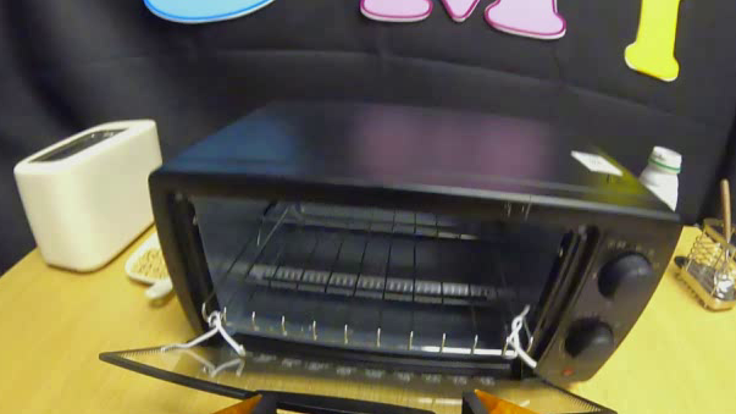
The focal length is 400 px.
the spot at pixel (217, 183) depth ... 211 mm.
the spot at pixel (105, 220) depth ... 407 mm.
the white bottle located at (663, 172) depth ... 354 mm.
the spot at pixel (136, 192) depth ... 462 mm.
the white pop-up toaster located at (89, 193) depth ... 376 mm.
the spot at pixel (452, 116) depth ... 362 mm.
